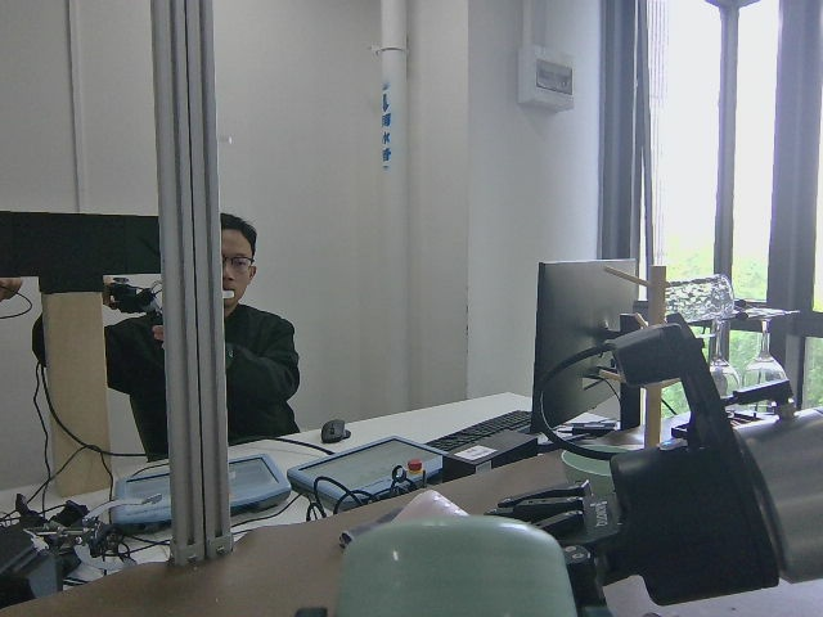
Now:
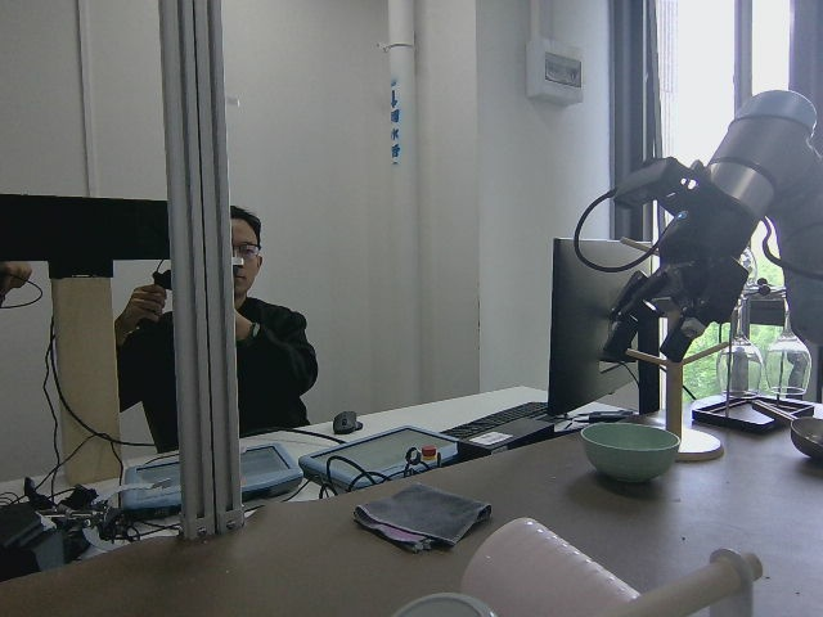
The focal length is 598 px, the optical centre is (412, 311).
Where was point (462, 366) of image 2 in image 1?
[450, 370]
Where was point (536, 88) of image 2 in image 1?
[527, 94]
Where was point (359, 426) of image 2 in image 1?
[347, 434]
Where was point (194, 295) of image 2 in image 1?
[186, 328]
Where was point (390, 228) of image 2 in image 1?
[380, 231]
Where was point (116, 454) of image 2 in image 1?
[106, 465]
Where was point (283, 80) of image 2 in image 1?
[275, 82]
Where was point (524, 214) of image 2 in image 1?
[513, 219]
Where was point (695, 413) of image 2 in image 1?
[673, 430]
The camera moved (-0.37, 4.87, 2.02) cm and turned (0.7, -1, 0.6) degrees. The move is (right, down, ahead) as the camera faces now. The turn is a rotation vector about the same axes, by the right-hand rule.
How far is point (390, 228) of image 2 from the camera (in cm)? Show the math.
Same point in image 1: (380, 231)
Lens distortion: small
Without the rotation = (380, 231) rotated by (-0.7, 1, -0.6) degrees = (390, 239)
Shift in y = 239 - 228 = 11 px
Pixels from centre = 239 - 311 = -72 px
Depth = (focal length * move down - pixels from centre * move ahead) / shift = (598 * 4.87 - (-72) * 2.02) / 11 = (2912.26 - (-145.44)) / 11 = 3057.7 / 11 = 278.0 cm
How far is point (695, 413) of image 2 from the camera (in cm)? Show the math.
Same point in image 1: (673, 430)
Lens distortion: small
Without the rotation = (673, 430) rotated by (-0.7, 1, -0.6) degrees = (687, 436)
Shift in y = 436 - 413 = 23 px
Pixels from centre = 436 - 311 = 125 px
Depth = (focal length * move down - pixels from centre * move ahead) / shift = (598 * 4.87 - 125 * 2.02) / 23 = (2912.26 - 252.5) / 23 = 2659.76 / 23 = 115.6 cm
